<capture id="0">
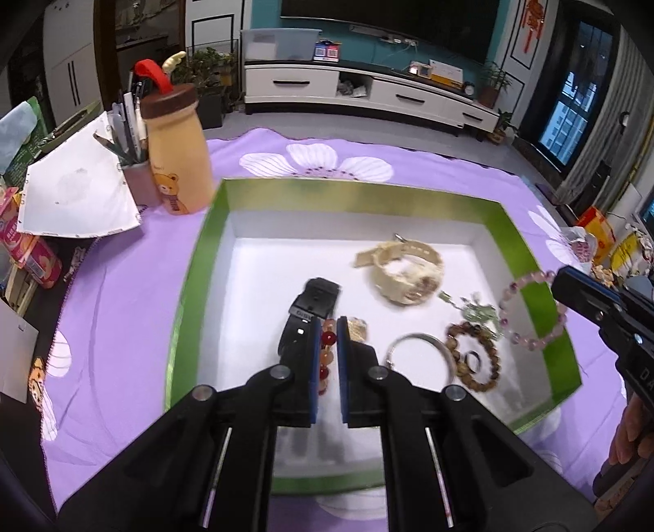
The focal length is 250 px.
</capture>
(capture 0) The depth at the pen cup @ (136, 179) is 0.218 m.
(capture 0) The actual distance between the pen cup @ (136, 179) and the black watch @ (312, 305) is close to 0.254 m.
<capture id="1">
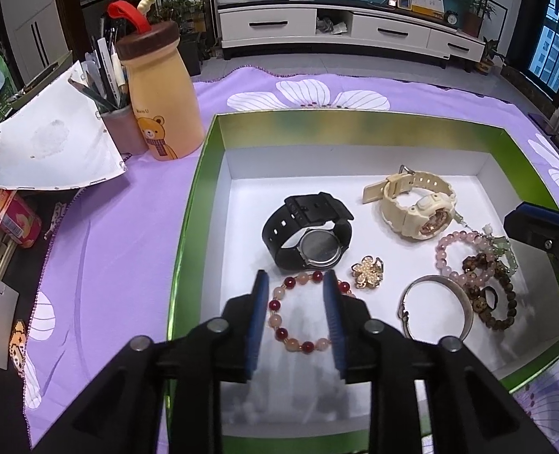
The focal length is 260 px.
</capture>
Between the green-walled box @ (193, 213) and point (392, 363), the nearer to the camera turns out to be point (392, 363).
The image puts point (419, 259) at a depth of 0.185 m.
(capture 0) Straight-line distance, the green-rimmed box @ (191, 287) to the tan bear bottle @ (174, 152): 0.158 m.
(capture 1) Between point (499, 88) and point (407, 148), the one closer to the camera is point (407, 148).
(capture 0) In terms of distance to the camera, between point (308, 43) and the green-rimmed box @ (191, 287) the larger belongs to point (308, 43).
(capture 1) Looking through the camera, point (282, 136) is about 0.195 m away.
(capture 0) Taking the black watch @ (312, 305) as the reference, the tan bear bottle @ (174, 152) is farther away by 0.058 m.
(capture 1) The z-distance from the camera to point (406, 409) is 0.045 m.
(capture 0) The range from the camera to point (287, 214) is 0.219 m.
